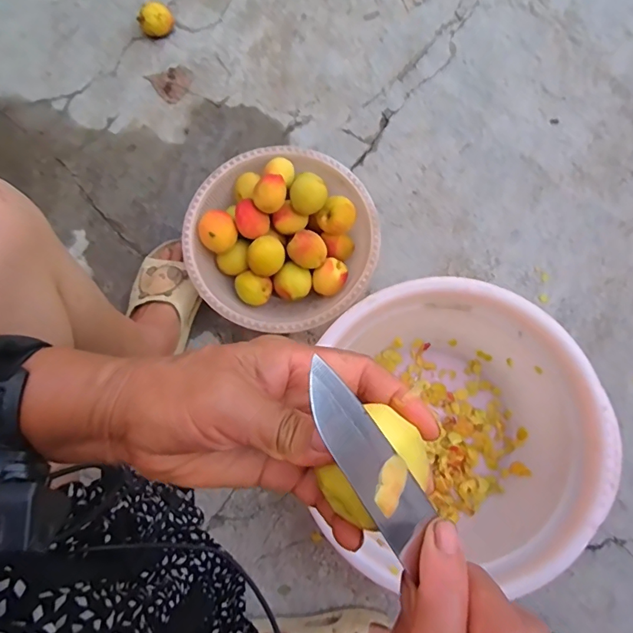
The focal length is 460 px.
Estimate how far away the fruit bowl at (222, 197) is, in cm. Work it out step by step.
Edges: (181, 240), (380, 240)
Actual size ~ 29.8 cm
Size in the image = 380 - 181 = 199 px
Distance from the camera = focal length * actual size / size in the image = 460 * 29.8 / 199 = 68.9 cm
